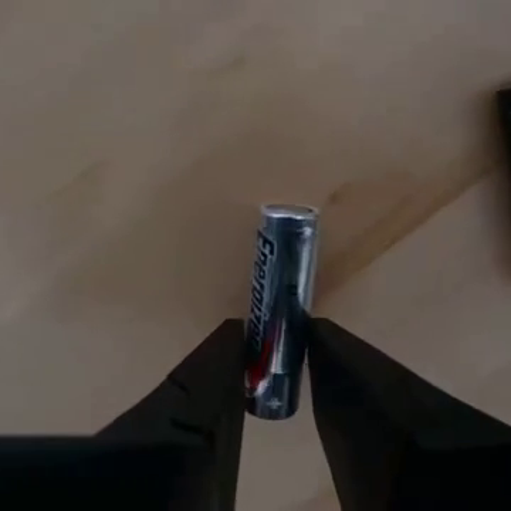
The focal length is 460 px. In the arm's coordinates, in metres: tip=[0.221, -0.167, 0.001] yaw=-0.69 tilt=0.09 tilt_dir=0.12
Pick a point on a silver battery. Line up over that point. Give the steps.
Silver battery: at (278, 330)
Spot straight below the gripper: (272, 339)
Error right in the picture ~ -0.001 m
Error up in the picture ~ 0.009 m
Picture right, in the arm's axes = (cos(yaw), sin(yaw)) = (cos(-0.69), sin(-0.69)) = (0.771, -0.637)
Picture up, in the arm's axes = (-sin(yaw), cos(yaw)) = (0.637, 0.771)
Move = error right * picture right + error up * picture up = -0.001 * (0.771, -0.637) + 0.009 * (0.637, 0.771) = (0.005, 0.008) m
Target = tip + move = (0.221, -0.167) + (0.005, 0.008) = (0.226, -0.159) m
Length of the move = sqrt(0.005**2 + 0.008**2) = 0.009 m
Already lined up (within 0.02 m)? 0.009 < 0.02, so yes
